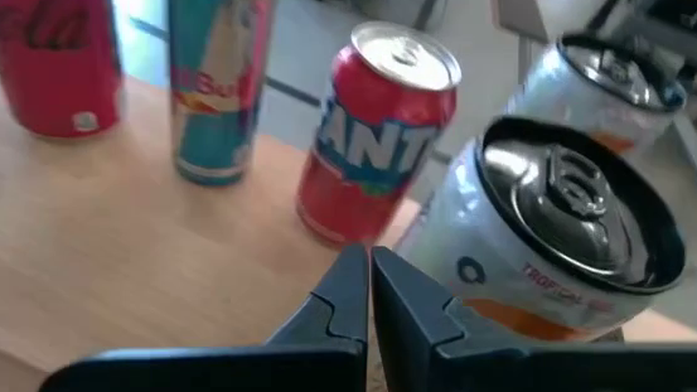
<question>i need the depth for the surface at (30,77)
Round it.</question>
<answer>21 cm</answer>
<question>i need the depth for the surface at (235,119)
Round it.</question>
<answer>22 cm</answer>
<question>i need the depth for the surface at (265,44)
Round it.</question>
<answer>20 cm</answer>
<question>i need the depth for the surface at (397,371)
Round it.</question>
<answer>8 cm</answer>
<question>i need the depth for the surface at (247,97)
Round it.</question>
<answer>22 cm</answer>
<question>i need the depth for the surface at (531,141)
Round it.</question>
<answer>15 cm</answer>
